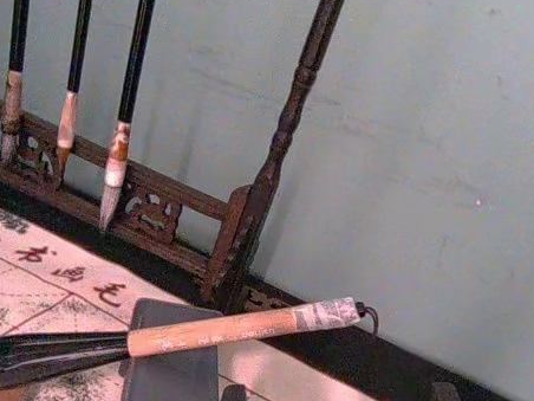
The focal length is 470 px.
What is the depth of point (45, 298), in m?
0.329
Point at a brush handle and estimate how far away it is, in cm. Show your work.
Location: (7, 362)
Edges: (40, 334), (49, 378)
Apparent size = √((49 - 40)² + (378 - 334)²) = 45 px
Real size ≈ 2.2 cm
Distance from the camera = focal length × real size / apparent size = 470 × 2.2 / 45 = 23.0 cm
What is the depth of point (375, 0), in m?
0.351
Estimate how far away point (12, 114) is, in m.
0.313
